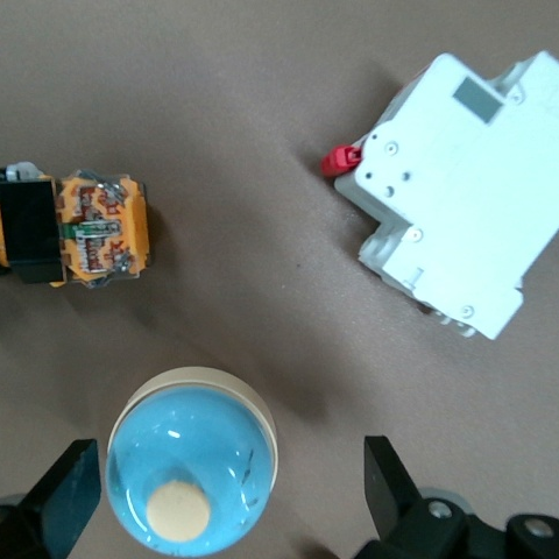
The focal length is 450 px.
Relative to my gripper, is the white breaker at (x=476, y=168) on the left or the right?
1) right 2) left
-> 1
